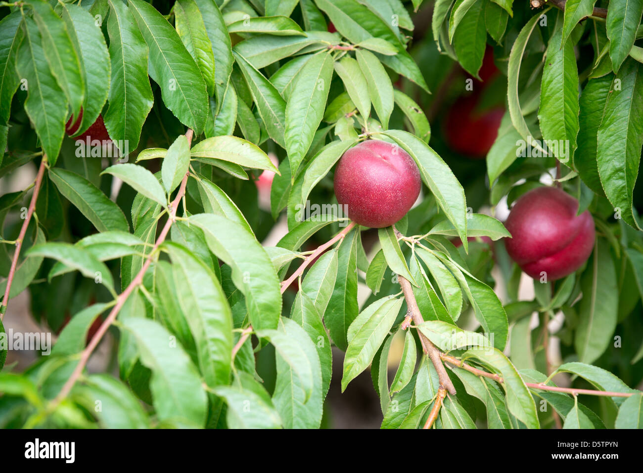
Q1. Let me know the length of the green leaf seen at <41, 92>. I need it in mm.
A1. 110mm

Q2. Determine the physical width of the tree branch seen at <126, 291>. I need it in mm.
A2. 5mm

